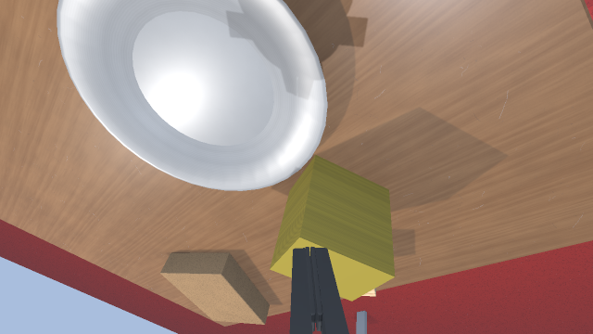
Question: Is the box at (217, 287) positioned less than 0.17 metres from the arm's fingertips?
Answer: no

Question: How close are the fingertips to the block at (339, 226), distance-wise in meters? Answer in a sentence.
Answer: Distance from the claw tips to the block at (339, 226) is estimated at 0.11 metres.

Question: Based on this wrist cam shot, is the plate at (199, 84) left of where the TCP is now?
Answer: yes

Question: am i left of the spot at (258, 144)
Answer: no

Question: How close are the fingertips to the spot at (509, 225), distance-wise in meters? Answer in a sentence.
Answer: The gap between the jaw tips and the spot at (509, 225) is about 0.28 metres.

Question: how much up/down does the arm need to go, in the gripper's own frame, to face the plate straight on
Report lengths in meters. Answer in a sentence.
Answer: On the wrist cam picture, the plate is away from where the fingers aim, vertically, by 0.04 metres up.

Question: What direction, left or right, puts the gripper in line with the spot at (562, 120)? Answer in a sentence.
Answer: From the hand's current position, the spot at (562, 120) is to the right.

